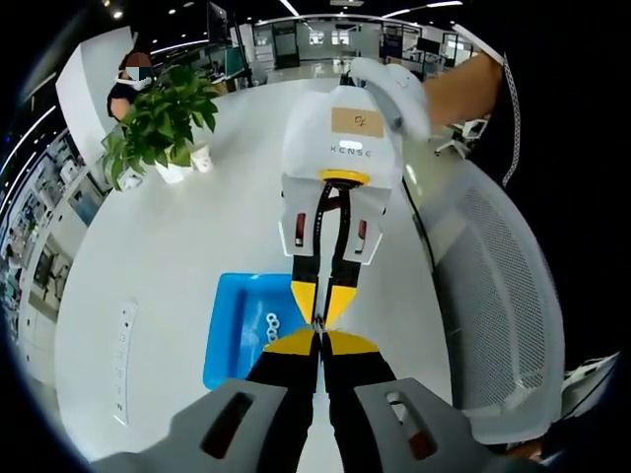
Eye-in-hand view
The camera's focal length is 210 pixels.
Is the spot at [494, 209] at a shallower depth than the spot at [156, 253]? Write 1 for yes and 0 for no. 1
i need the depth for the blue container at [237, 330]
In mm, please. A rough figure will do. About 270 mm.
Between the blue container at [237, 330] and the spot at [156, 253], how far is it (mm)? A rough figure will do. About 283 mm.
Could you tell me how far apart the spot at [470, 337] and the spot at [494, 209] really are (mm)? A rough figure will do. About 199 mm.
